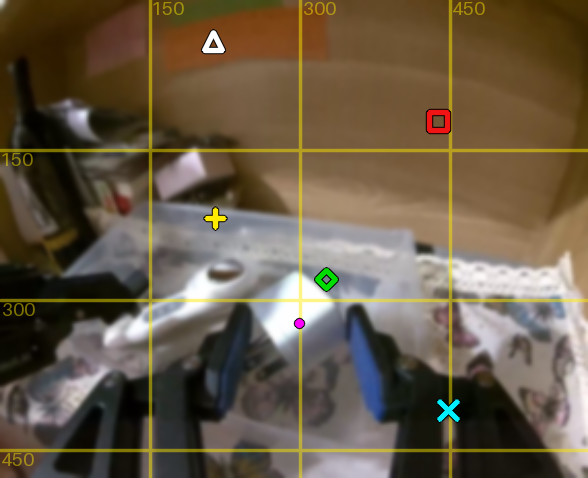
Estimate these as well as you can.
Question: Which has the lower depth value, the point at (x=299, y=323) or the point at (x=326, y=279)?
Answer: the point at (x=299, y=323)

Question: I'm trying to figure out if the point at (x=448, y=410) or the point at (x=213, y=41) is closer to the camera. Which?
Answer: the point at (x=448, y=410)

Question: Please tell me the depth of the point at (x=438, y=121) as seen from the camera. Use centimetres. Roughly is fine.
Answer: 24 cm

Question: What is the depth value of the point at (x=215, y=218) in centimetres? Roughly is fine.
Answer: 24 cm

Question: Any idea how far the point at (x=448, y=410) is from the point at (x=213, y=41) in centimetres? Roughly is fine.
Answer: 36 cm

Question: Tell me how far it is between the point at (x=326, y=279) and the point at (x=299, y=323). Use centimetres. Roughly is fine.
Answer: 16 cm

